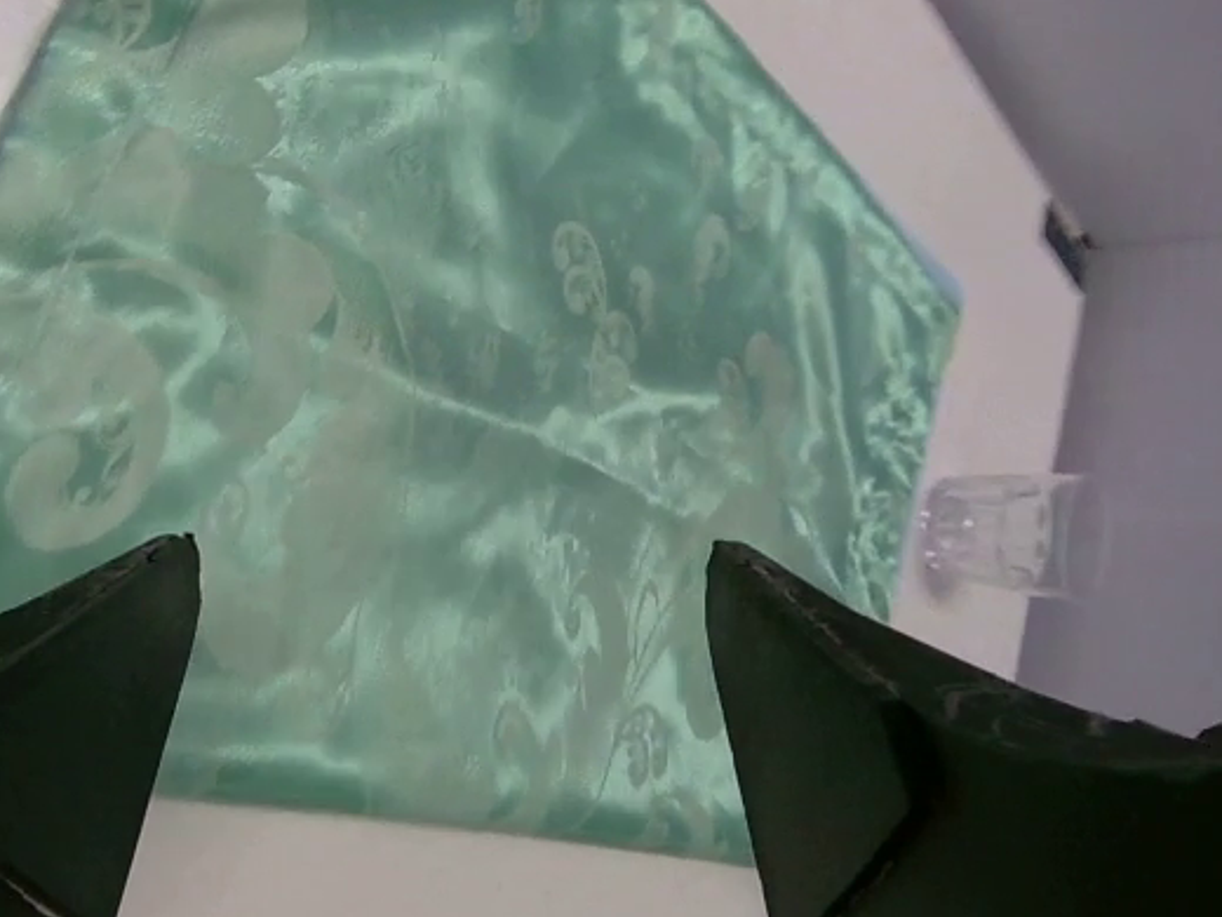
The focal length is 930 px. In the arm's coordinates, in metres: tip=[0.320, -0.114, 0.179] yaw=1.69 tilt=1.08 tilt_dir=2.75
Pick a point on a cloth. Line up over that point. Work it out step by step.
Cloth: pixel (395, 257)
Where the gripper would land: (92, 508)
Gap right in the picture ≈ 0.107 m
Gap up in the picture ≈ 0.087 m
Picture right, in the arm's axes = (cos(yaw), sin(yaw)) = (cos(1.69), sin(1.69)) = (-0.119, 0.993)
Picture up, in the arm's axes = (-sin(yaw), cos(yaw)) = (-0.993, -0.119)
Move = gap right × picture right + gap up × picture up = 0.107 × (-0.119, 0.993) + 0.087 × (-0.993, -0.119) = (-0.099, 0.096) m
Target = tip + move = (0.320, -0.114) + (-0.099, 0.096) = (0.221, -0.018) m
Length of the move = √((-0.099)² + 0.096²) = 0.138 m
Lined up before the move (within 0.02 m)? 0.138 ≥ 0.02, so no
